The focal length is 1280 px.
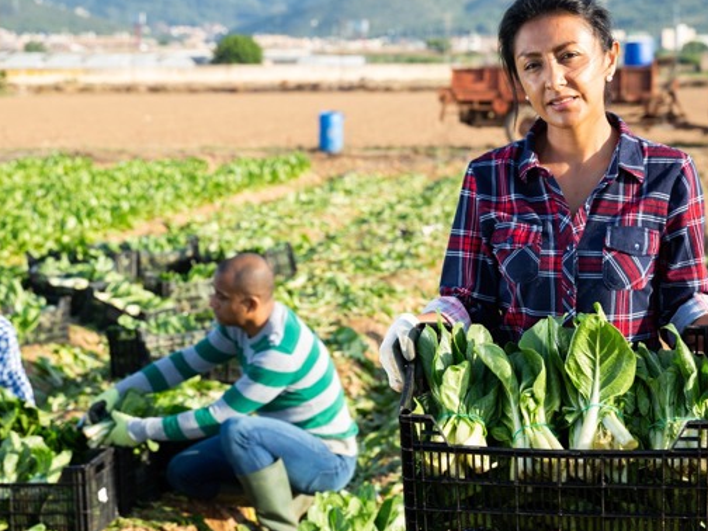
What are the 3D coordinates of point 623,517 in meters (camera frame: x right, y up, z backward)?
(0.57, -0.53, -2.71)

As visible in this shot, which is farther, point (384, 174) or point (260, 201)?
point (384, 174)

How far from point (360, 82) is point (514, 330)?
5936cm

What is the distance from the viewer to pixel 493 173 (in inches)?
124

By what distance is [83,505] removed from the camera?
511cm

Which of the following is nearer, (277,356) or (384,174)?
(277,356)

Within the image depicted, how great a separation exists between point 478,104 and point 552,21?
22.4 meters

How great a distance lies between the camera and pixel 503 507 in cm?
276

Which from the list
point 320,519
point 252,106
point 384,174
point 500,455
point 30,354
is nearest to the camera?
point 500,455

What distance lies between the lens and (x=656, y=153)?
308 centimetres

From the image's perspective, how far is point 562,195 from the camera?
10.1ft

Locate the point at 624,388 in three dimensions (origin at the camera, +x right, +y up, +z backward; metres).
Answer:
(0.60, -0.27, -2.82)

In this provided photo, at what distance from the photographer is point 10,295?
882cm

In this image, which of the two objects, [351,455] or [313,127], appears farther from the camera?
[313,127]

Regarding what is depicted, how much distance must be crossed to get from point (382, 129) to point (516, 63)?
99.1 feet

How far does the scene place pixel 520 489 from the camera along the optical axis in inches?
108

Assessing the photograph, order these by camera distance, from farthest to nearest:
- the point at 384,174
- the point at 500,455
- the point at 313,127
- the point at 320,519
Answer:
the point at 313,127
the point at 384,174
the point at 320,519
the point at 500,455

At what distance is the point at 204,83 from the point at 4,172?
153ft

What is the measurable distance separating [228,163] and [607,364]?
19.6m

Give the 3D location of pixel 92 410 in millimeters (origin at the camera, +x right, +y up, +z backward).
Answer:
(-1147, -637, -5627)

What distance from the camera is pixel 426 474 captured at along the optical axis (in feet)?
9.07

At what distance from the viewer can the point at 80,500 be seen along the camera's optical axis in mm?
5102

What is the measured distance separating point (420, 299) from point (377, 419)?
3.21 metres
